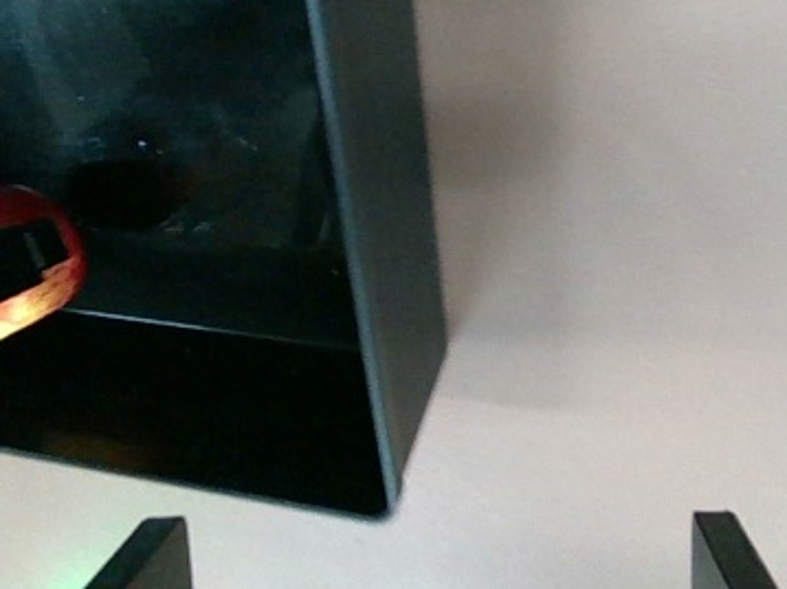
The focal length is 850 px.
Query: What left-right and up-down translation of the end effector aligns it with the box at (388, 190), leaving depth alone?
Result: left by 30 millimetres and up by 50 millimetres
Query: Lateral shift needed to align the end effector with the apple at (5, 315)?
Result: left by 219 millimetres
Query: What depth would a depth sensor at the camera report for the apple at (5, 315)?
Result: 398 millimetres
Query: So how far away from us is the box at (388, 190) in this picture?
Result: 329 millimetres
